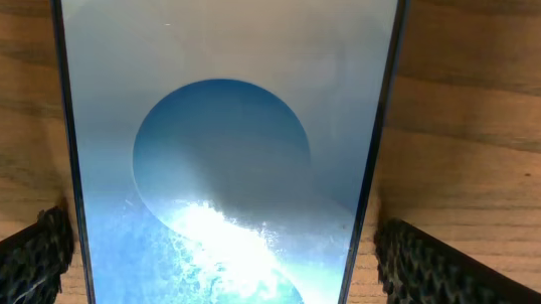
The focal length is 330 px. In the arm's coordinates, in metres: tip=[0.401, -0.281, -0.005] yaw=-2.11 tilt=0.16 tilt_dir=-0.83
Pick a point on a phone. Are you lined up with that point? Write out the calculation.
Phone: at (227, 41)
Going straight down, the gripper lands at: (221, 239)
Error right in the picture ≈ 0.001 m
Error up in the picture ≈ 0.057 m
Picture right, in the arm's axes = (cos(yaw), sin(yaw)) = (cos(-2.11), sin(-2.11)) = (-0.513, -0.858)
Picture up, in the arm's axes = (-sin(yaw), cos(yaw)) = (0.858, -0.513)
Move = error right × picture right + error up × picture up = 0.001 × (-0.513, -0.858) + 0.057 × (0.858, -0.513) = (0.048, -0.030) m
Target = tip + move = (0.401, -0.281) + (0.048, -0.030) = (0.449, -0.311) m
Distance to move = √(0.048² + (-0.030)²) = 0.057 m
Lined up (within 0.02 m)? 0.057 ≥ 0.02, so no
